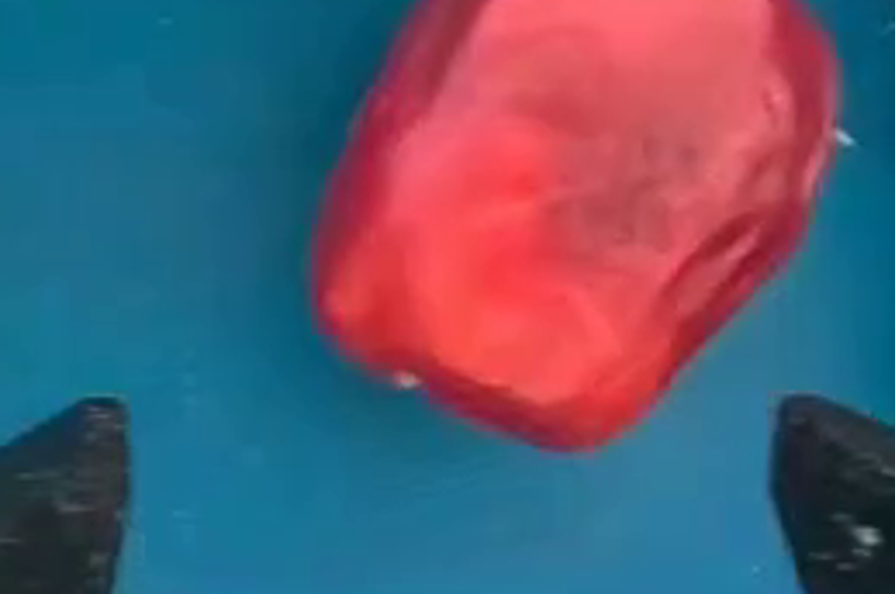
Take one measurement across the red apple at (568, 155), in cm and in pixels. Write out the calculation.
True span ≈ 6.7 cm
Endpoints: (385, 64), (787, 265)
Span in pixels = sqrt((787 - 385)^2 + (265 - 64)^2) = 449 px
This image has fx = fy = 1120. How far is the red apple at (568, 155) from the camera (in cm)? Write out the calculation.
Depth = focal length * true span / span in pixels = 1120 * 6.7 / 449 = 16.7 cm
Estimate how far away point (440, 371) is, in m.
0.162
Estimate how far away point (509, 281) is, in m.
0.158
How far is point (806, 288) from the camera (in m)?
0.233
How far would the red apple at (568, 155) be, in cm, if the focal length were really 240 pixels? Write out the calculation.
Depth = focal length * true span / span in pixels = 240 * 6.7 / 449 = 3.6 cm
